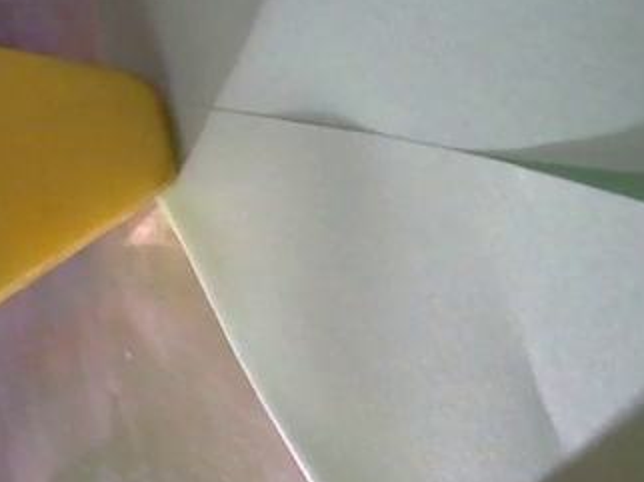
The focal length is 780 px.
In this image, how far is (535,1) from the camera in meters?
0.07

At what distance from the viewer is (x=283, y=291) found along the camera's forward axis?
102mm

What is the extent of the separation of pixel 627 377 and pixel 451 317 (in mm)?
20

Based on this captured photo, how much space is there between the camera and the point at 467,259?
77 millimetres

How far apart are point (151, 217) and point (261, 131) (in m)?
0.03

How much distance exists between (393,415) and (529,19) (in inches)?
1.85

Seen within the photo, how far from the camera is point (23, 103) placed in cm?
9.7

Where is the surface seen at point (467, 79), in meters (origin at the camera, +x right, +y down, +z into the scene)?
(0.013, -0.015, 0.072)

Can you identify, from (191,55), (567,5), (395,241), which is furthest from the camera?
(191,55)

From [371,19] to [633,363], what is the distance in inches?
1.67

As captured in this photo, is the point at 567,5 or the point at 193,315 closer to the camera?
the point at 567,5

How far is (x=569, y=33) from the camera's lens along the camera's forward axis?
0.06m

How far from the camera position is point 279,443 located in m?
0.11

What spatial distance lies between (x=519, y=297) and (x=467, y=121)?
0.02 metres

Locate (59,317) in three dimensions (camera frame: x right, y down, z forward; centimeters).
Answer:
(-5.2, 1.6, 16.3)

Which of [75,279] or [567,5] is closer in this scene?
[567,5]

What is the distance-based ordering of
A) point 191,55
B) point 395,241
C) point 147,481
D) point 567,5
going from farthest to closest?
point 147,481 → point 191,55 → point 395,241 → point 567,5

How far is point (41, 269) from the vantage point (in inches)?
3.85

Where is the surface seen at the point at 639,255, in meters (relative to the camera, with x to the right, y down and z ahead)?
(0.026, 0.001, 0.062)

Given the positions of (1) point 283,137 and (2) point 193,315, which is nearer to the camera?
(1) point 283,137

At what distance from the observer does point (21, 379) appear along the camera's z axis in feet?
0.63

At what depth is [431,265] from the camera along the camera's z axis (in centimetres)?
8.1

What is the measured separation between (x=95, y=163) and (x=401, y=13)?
0.05 meters
